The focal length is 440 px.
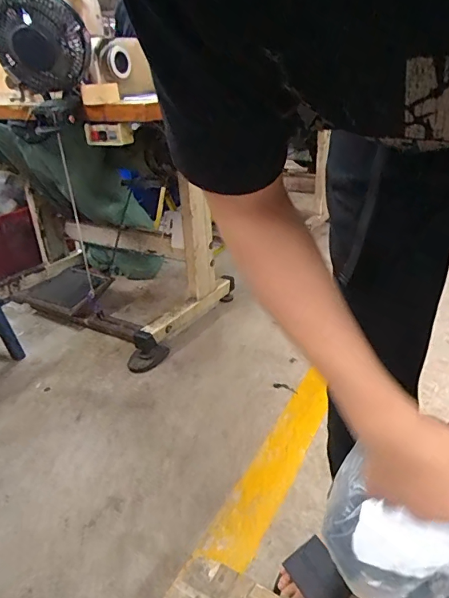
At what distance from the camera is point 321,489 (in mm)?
911

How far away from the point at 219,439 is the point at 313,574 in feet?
1.345

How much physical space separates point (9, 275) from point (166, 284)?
0.649 metres

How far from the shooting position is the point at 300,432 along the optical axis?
1.053 meters

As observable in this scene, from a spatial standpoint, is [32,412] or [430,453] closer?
[430,453]

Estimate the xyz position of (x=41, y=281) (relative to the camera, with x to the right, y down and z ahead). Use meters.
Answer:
(-0.810, -0.077, 1.985)

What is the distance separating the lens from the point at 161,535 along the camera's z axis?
851mm

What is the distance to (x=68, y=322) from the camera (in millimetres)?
1677

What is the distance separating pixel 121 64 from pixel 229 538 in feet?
3.680

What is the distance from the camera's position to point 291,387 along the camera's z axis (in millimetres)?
1209

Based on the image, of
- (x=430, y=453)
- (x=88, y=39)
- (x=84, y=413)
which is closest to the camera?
(x=430, y=453)

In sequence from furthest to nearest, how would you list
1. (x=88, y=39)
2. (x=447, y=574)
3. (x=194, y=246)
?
(x=194, y=246), (x=88, y=39), (x=447, y=574)

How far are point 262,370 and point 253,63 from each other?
42.13 inches

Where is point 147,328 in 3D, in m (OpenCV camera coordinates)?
(-0.238, 0.092, 1.379)

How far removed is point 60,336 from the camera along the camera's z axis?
158.4 cm

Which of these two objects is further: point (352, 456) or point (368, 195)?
point (352, 456)

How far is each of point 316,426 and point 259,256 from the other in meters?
0.800

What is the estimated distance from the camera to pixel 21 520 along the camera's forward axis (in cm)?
91.0

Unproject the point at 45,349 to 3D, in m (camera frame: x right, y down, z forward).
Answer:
(-0.598, 0.170, 1.500)

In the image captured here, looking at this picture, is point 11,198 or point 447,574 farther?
point 11,198

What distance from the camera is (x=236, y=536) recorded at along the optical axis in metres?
0.840

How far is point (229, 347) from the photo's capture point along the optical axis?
139.5 cm

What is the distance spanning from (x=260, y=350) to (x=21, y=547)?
0.795 m
